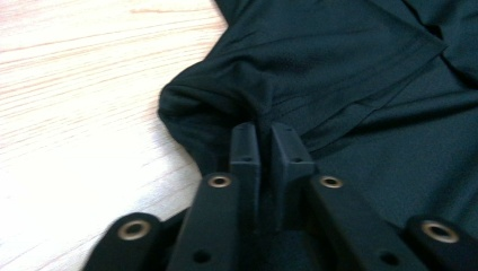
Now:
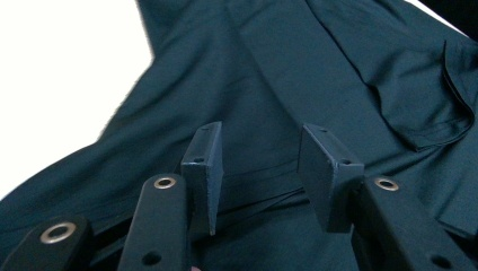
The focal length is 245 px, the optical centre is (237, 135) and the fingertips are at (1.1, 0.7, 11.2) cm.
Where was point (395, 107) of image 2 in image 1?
[458, 50]
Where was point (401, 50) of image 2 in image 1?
out of view
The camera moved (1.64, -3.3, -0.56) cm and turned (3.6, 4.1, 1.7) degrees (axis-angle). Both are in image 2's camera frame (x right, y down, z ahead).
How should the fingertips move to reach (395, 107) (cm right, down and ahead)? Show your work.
Match in image 1: (458, 50)
Lens distortion: small
Without the rotation = (458, 50) rotated by (-3.6, -4.1, -1.7) degrees = (422, 65)
Parallax in y = 65 − 107 = -42 px
Pixels from centre = 65 − 135 = -70 px
Depth = (focal length × move down − pixels from centre × move ahead) ÷ parallax = (245 × (-3.3) − (-70) × (-0.56)) ÷ (-42) = (-808.5 − 39.2) ÷ (-42) = -847.7 ÷ (-42) = 20.2 cm
Right of the camera = (x − centre x) × depth ÷ focal length = (395 − 237) × 20.2 ÷ 245 = 13.0 cm
Down from the camera = (y − centre y) × depth ÷ focal length = (107 − 135) × 20.2 ÷ 245 = -2.3 cm
Offset = (right, down, depth) − fingertips = (13.0, -2.3, 20.2) − (1.1, 0.7, 11.2) = (11.9, -3.0, 9.0) cm
Between the fingers? no
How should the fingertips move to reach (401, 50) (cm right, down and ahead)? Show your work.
Match in image 1: out of view, so can't triangulate
Depth ≈ 25.2 cm
Right of the camera ≈ 17.1 cm
Down from the camera ≈ -8.8 cm
Offset = (right, down, depth) − fingertips = (17.1, -8.8, 25.2) − (1.1, 0.7, 11.2) = (16.0, -9.5, 14.0) cm
Between the fingers? no
